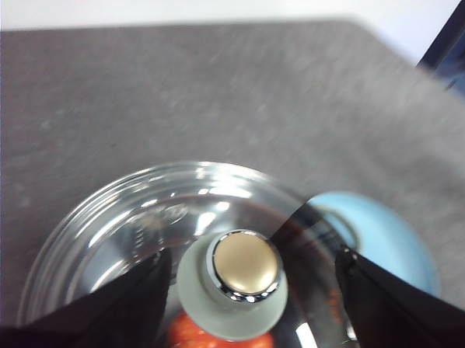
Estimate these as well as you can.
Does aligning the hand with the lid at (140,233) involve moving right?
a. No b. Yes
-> a. No
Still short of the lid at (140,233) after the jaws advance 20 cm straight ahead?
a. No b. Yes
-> a. No
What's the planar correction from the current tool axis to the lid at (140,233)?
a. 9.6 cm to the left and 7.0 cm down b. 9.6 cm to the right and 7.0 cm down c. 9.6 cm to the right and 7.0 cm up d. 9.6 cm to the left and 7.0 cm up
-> a. 9.6 cm to the left and 7.0 cm down
